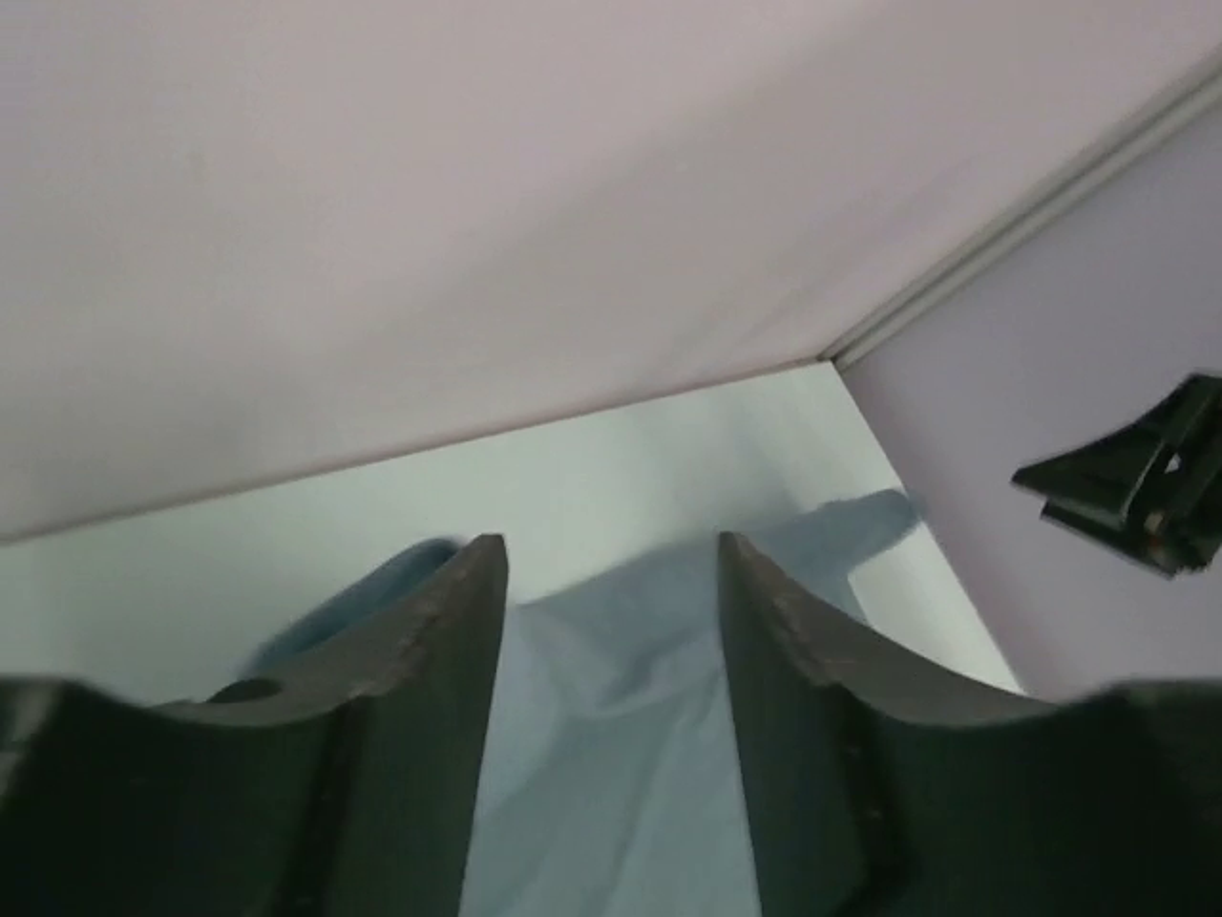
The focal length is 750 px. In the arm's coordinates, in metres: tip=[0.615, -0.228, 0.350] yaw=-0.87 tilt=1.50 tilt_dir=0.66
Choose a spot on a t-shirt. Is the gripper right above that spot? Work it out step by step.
T-shirt: pixel (632, 744)
Spot straight below the gripper: (301, 815)
Offset right in the picture ≈ 0.200 m
Offset up in the picture ≈ 0.060 m
Picture right, in the arm's axes = (cos(yaw), sin(yaw)) = (cos(-0.87), sin(-0.87)) = (0.645, -0.764)
Picture up, in the arm's axes = (-sin(yaw), cos(yaw)) = (0.764, 0.645)
Move = offset right * picture right + offset up * picture up = 0.200 * (0.645, -0.764) + 0.060 * (0.764, 0.645) = (0.175, -0.114) m
Target = tip + move = (0.615, -0.228) + (0.175, -0.114) = (0.790, -0.342) m
Distance to move = sqrt(0.175^2 + (-0.114)^2) = 0.209 m
Lined up (within 0.02 m)? 0.209 >= 0.02, so no
